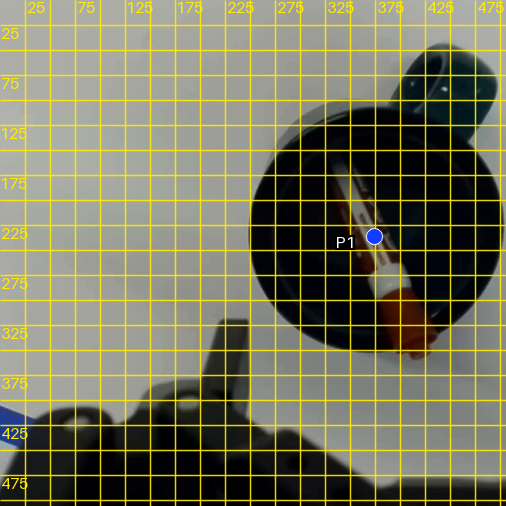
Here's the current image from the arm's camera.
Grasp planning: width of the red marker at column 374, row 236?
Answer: 17 mm
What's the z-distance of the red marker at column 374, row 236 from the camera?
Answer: 269 mm
